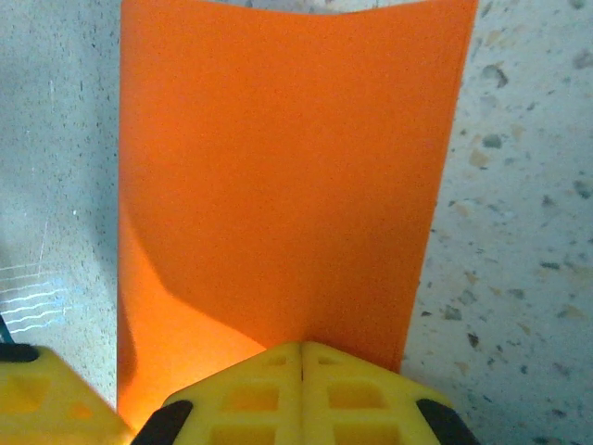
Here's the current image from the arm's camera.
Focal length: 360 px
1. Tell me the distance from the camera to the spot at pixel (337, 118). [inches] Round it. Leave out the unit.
3
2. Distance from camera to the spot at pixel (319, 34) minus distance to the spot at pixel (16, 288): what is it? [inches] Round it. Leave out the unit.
-13
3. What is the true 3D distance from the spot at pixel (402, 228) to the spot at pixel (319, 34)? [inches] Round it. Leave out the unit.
2
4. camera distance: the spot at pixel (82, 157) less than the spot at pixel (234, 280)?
No.
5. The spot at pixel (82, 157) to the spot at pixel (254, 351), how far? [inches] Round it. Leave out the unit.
6
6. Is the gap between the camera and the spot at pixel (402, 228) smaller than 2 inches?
No.
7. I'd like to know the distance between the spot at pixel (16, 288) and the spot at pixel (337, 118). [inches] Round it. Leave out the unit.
19
